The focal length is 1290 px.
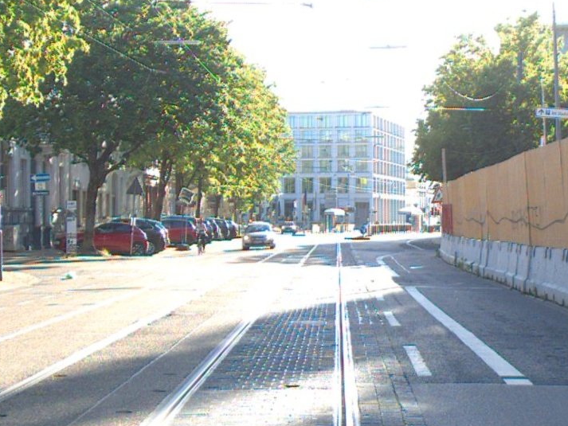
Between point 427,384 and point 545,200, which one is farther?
point 545,200

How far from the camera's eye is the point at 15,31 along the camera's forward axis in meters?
30.9

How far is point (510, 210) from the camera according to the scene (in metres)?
32.6

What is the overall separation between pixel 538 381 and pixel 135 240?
4623 cm

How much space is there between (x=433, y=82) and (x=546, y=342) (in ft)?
208

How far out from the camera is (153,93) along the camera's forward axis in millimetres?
50792

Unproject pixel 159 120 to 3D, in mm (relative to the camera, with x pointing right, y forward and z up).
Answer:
(-5511, 57946, 3918)

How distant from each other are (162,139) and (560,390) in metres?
56.0

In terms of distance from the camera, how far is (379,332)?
17.4 meters

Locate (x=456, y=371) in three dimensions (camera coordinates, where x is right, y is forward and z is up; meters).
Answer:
(1.75, 12.96, -1.53)

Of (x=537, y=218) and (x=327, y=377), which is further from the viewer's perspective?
(x=537, y=218)

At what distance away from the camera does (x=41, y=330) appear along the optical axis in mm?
18341

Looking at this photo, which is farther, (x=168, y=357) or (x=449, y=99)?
(x=449, y=99)

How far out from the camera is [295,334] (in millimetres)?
17323

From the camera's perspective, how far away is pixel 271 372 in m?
13.0

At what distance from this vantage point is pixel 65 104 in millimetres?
48768

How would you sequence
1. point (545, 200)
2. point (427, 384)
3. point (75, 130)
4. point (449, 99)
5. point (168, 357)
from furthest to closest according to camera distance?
point (449, 99), point (75, 130), point (545, 200), point (168, 357), point (427, 384)

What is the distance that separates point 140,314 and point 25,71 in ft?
37.6

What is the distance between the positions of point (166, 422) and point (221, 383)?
7.82 ft

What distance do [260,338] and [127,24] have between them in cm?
3516

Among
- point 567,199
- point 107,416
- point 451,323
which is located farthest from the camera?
point 567,199

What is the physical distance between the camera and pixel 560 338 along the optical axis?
17039 millimetres

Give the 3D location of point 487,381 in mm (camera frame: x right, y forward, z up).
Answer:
(1949, 12258, -1543)
